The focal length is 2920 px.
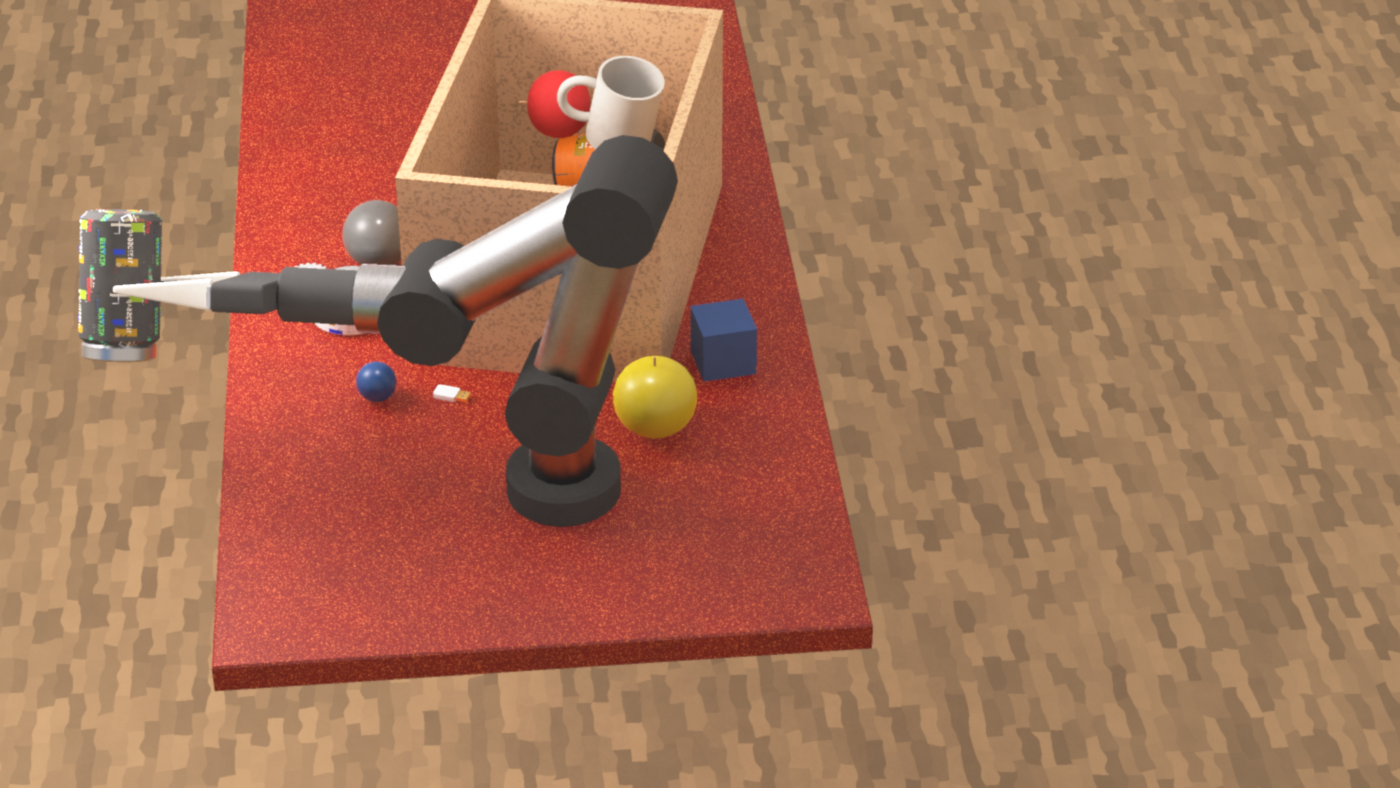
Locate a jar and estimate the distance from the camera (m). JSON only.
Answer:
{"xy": [113, 264], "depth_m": 2.717}

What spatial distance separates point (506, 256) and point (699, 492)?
32.5 cm

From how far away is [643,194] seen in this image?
8.299ft

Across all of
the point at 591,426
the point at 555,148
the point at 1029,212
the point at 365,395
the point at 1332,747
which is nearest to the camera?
the point at 591,426

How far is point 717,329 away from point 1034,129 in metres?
2.059

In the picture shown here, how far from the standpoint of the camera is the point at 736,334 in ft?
9.542

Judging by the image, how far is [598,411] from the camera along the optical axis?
2.693 m

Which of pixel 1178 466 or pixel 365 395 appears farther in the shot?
pixel 1178 466

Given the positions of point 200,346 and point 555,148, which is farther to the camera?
point 200,346

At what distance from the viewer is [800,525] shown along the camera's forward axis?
275.0cm

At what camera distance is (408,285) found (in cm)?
267.4

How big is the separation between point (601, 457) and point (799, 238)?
73.35 inches

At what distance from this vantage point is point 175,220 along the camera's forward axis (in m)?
4.637

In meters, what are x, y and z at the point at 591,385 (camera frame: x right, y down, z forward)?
(-0.100, -0.008, 2.681)

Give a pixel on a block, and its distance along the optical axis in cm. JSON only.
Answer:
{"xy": [723, 340], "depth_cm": 290.9}

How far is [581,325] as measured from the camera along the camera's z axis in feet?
8.613

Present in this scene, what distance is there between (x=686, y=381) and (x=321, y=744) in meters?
1.064

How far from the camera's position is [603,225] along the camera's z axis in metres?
2.540

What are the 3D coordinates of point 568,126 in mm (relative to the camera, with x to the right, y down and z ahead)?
(-138, -281, 3067)
